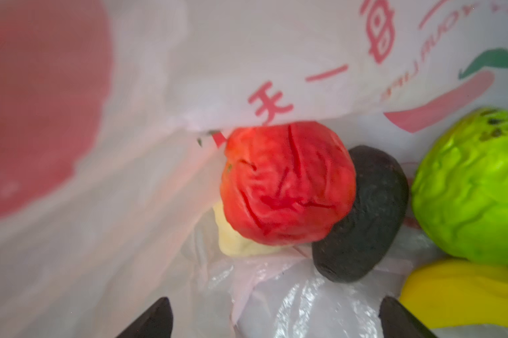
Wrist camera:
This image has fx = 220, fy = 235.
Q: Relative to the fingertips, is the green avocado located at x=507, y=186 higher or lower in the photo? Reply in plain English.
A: In the photo, the green avocado located at x=507, y=186 appears higher than the fingertips.
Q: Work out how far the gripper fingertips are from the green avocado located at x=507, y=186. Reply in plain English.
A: approx 10.5cm
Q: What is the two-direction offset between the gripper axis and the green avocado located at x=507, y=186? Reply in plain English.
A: It's 9.3cm to the right and 4.6cm up.
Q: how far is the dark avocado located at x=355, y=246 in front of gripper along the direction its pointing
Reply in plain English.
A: The dark avocado located at x=355, y=246 is 4.1cm ahead.
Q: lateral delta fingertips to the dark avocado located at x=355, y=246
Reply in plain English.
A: Approximately 4.9cm to the right.
